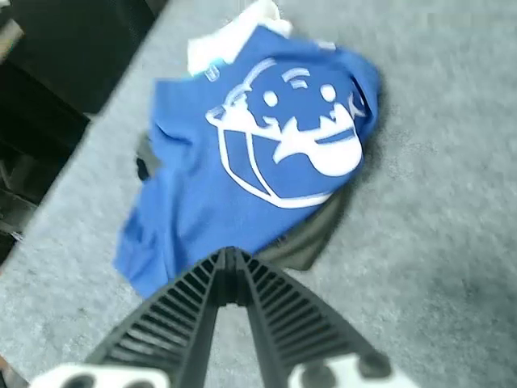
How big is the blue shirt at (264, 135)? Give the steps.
Real size ≈ 23.1 cm
Endpoints: (137, 204), (378, 74)
Size in pixels = √((378 - 137)² + (204 - 74)²) = 274 px
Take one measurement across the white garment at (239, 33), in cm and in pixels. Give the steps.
Real size ≈ 10.8 cm
Endpoints: (187, 58), (280, 15)
Size in pixels = √((280 - 187)² + (58 - 15)²) = 102 px
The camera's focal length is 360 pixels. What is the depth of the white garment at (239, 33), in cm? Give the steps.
Depth = focal length · real size / size in pixels = 360 · 10.8 / 102 = 38.1 cm
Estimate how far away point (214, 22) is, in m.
0.473
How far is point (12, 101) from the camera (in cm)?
94.4
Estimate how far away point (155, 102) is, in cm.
34.1
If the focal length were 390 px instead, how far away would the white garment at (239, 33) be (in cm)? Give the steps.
Depth = focal length · real size / size in pixels = 390 · 10.8 / 102 = 41.3 cm
